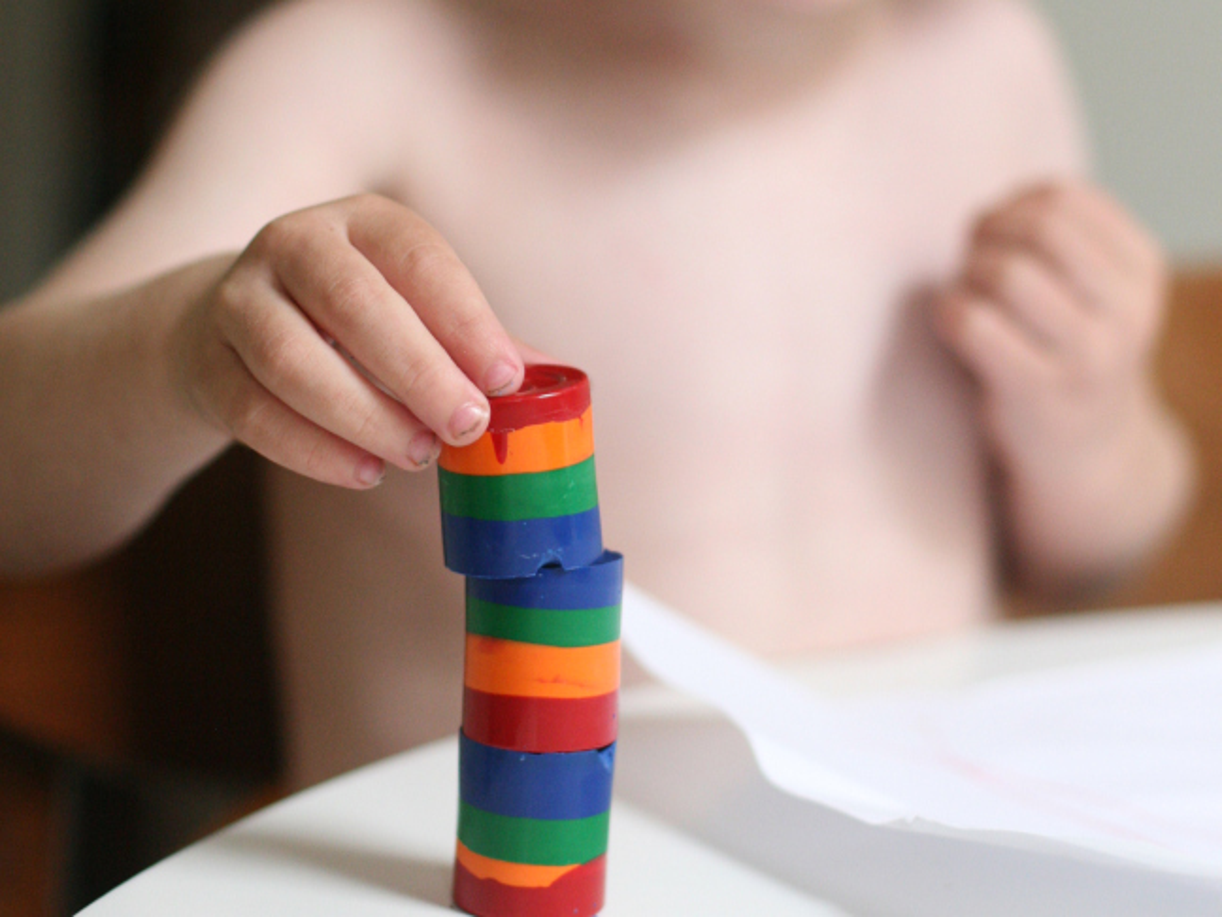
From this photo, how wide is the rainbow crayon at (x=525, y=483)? In reality, the rainbow crayon at (x=525, y=483) is 1.2 in wide.
